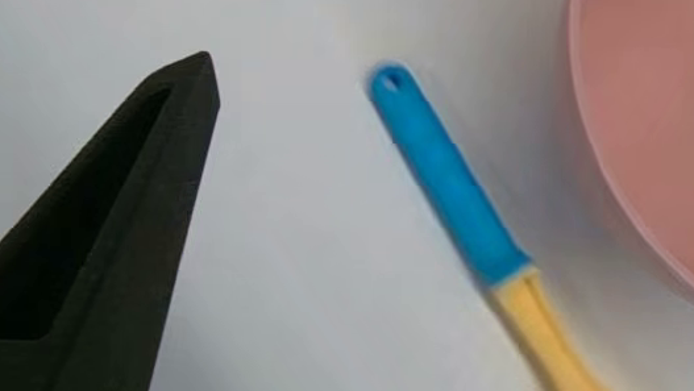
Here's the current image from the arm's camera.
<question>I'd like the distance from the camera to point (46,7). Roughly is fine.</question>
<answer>32 cm</answer>
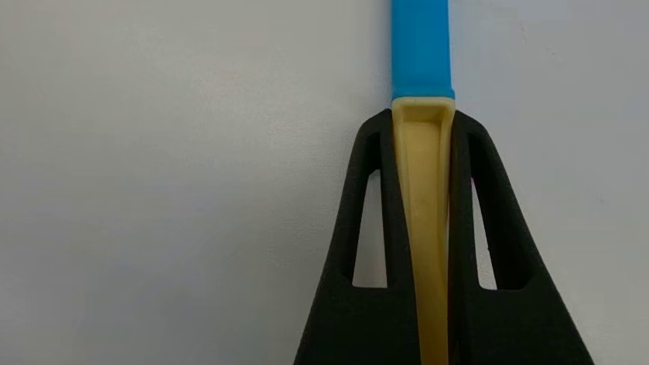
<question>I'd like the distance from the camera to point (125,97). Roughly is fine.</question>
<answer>17 cm</answer>
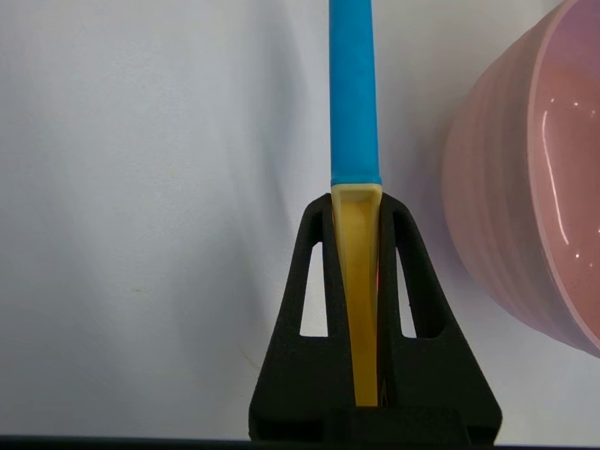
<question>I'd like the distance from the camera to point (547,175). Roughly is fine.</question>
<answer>26 cm</answer>
